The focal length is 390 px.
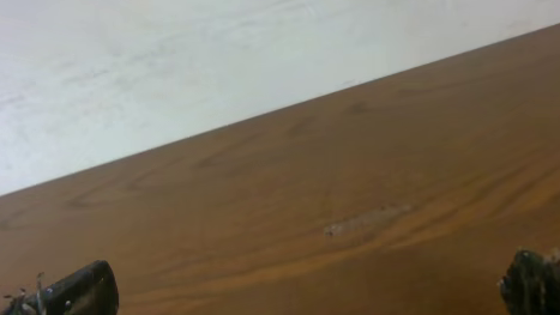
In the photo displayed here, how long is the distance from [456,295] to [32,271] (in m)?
0.440

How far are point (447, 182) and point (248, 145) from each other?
0.913 feet

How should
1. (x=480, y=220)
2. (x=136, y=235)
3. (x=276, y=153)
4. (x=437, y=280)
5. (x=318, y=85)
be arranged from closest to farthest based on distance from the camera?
1. (x=437, y=280)
2. (x=480, y=220)
3. (x=136, y=235)
4. (x=276, y=153)
5. (x=318, y=85)

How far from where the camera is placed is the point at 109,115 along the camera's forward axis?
0.603 m

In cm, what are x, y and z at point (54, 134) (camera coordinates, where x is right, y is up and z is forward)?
(-34.7, 3.5, 61.5)

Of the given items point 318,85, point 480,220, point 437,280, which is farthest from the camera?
point 318,85

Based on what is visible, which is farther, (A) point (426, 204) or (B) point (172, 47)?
(B) point (172, 47)

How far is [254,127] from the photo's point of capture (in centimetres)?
58.9

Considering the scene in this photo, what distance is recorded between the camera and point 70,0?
20.52 inches

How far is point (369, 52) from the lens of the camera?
56.9 centimetres

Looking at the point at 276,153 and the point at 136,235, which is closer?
the point at 136,235

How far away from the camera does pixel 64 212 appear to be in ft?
1.781

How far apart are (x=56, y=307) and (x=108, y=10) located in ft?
1.768

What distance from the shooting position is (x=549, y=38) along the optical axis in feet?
1.738

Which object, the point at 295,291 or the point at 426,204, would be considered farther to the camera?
the point at 426,204

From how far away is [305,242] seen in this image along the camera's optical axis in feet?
1.147

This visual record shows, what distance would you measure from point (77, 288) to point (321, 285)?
245 millimetres

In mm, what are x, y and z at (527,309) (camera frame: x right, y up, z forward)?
(55, -34, 83)

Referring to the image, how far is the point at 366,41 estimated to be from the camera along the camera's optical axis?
56.1 cm

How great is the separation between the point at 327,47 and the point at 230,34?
0.460 feet

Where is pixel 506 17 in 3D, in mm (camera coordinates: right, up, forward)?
(335, 208, 551)

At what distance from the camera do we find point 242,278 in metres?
0.337

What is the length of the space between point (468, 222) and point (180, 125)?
1.463 ft
